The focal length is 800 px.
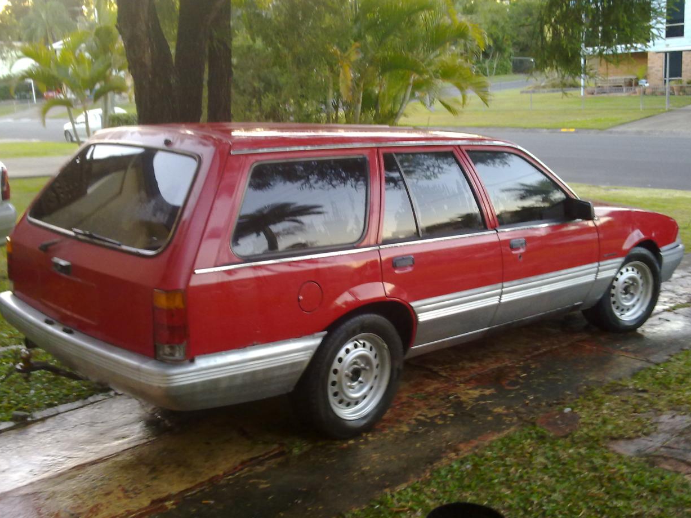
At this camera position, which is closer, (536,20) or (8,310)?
(8,310)

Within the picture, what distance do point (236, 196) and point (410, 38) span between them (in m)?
7.18

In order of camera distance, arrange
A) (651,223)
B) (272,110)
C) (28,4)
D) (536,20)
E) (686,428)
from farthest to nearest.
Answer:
1. (28,4)
2. (272,110)
3. (536,20)
4. (651,223)
5. (686,428)

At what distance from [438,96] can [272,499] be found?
8.82 meters

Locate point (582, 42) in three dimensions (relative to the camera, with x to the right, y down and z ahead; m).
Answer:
(2.41, -2.21, 8.11)

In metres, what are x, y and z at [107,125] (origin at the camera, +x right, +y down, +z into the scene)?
(-5.08, -2.86, 16.98)

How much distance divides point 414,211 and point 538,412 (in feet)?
4.74

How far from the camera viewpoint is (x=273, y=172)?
4.18 metres

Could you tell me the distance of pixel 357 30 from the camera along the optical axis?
10.1m

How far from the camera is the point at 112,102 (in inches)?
962

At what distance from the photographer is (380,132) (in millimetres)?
4933

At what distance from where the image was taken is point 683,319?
680 centimetres

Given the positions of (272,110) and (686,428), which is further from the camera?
(272,110)

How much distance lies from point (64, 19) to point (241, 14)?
2467 cm

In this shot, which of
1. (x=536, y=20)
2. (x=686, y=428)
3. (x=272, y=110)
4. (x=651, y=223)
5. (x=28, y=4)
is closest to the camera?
(x=686, y=428)

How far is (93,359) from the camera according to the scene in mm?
3993

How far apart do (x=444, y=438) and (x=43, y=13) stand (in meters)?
24.3

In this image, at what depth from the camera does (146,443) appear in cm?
444

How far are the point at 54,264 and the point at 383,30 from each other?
696 cm

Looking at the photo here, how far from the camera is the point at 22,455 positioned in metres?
4.27

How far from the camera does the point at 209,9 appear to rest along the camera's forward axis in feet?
22.5

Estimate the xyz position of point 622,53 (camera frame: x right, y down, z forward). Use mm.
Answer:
(2930, -2175, 8434)

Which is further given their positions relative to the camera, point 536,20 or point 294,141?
point 536,20
